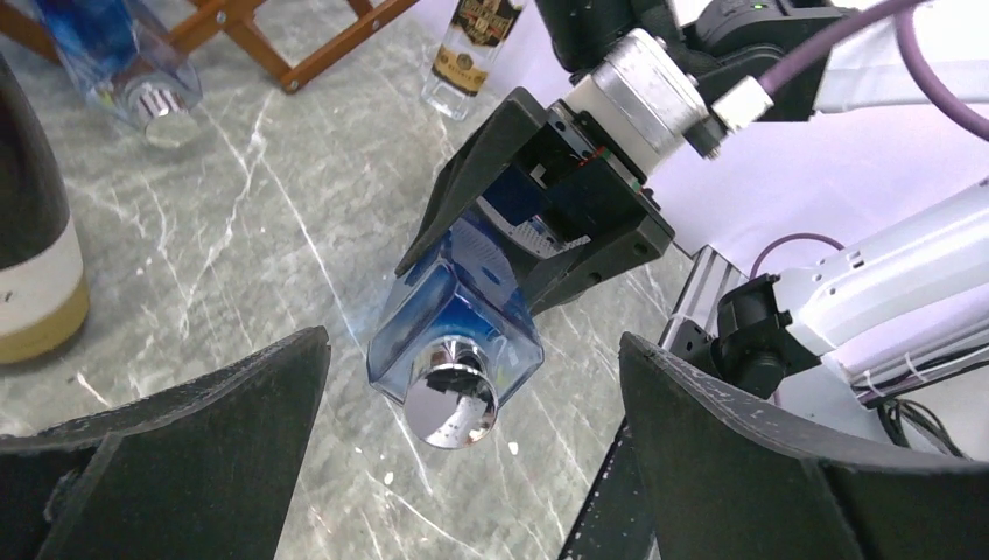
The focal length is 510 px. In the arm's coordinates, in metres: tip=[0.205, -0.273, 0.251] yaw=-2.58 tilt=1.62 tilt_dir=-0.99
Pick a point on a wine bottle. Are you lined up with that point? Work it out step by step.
Wine bottle: at (42, 279)
Where the gripper would land if lowered straight down: (413, 417)
Offset right in the image ≈ -0.168 m
Offset up in the image ≈ 0.075 m
Image right, in the arm's axes = (cos(yaw), sin(yaw)) = (cos(-2.58), sin(-2.58)) = (-0.846, -0.533)
Image up, in the arm's axes = (-sin(yaw), cos(yaw)) = (0.533, -0.846)
Move = offset right × image right + offset up × image up = -0.168 × (-0.846, -0.533) + 0.075 × (0.533, -0.846) = (0.182, 0.026) m
New position = tip + move = (0.205, -0.273) + (0.182, 0.026) = (0.387, -0.247) m
Length of the move = √(0.182² + 0.026²) = 0.184 m
Lined up (within 0.02 m)? 0.184 ≥ 0.02, so no
